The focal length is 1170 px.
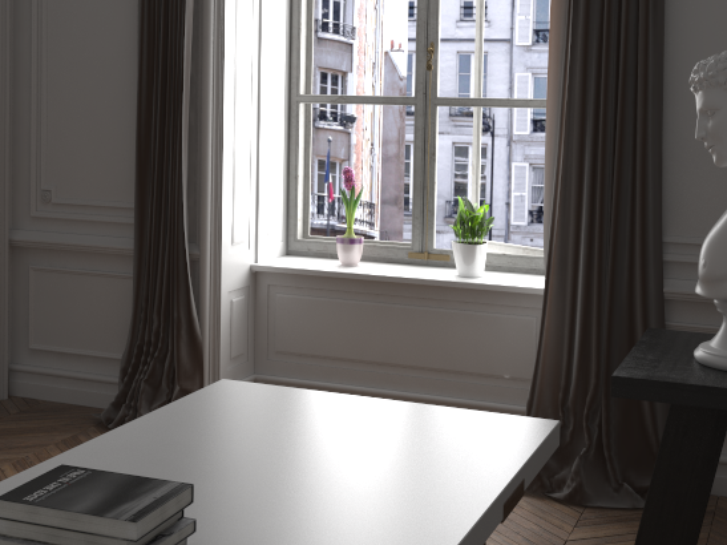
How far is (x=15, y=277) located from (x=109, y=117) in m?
0.96

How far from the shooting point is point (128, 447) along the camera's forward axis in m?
2.55

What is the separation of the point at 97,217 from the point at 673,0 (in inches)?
110

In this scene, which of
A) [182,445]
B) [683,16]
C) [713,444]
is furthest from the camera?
[683,16]

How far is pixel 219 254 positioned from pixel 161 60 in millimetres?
919

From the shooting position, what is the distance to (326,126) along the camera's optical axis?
865 centimetres

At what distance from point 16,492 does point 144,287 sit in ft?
11.4

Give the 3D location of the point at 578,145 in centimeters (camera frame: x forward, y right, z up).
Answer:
(454, 83, 49)

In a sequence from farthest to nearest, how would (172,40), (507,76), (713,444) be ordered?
(507,76), (172,40), (713,444)

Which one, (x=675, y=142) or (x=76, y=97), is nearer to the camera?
(x=675, y=142)

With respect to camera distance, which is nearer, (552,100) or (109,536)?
(109,536)

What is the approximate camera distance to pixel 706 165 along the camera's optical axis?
453cm

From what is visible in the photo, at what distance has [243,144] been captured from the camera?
545 cm

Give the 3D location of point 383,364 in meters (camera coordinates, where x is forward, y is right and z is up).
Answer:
(5.51, 0.09, -0.42)

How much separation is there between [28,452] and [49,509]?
321 cm

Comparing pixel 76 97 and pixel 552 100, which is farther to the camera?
pixel 76 97

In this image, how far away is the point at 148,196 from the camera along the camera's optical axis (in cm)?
532

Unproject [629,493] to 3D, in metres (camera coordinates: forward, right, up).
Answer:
(4.51, 0.99, -0.81)

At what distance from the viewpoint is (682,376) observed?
131 inches

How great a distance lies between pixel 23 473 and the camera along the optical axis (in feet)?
7.74

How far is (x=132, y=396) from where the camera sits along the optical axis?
17.5 ft

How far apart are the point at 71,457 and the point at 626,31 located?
284 cm

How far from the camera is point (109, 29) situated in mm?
5400
